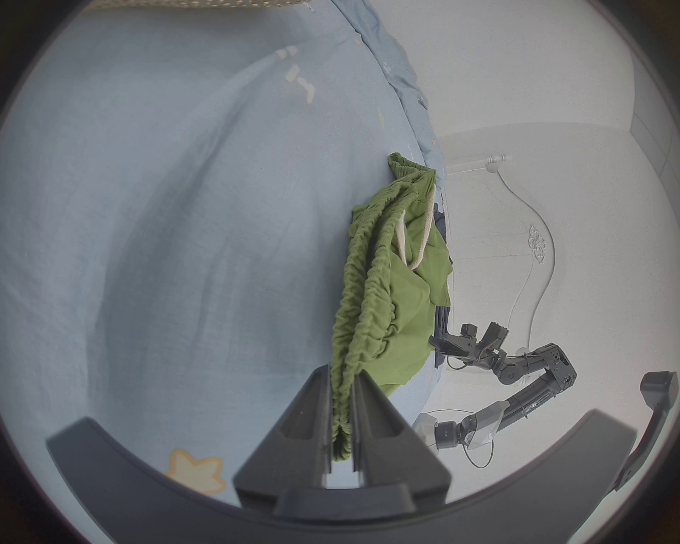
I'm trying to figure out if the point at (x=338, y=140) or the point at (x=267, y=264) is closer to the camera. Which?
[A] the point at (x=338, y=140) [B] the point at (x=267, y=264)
[B]
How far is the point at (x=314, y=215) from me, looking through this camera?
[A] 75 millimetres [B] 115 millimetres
[B]
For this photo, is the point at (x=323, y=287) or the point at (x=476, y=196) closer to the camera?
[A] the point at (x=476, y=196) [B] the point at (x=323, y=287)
[B]
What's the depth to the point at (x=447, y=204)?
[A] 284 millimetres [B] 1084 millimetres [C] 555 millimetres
[B]
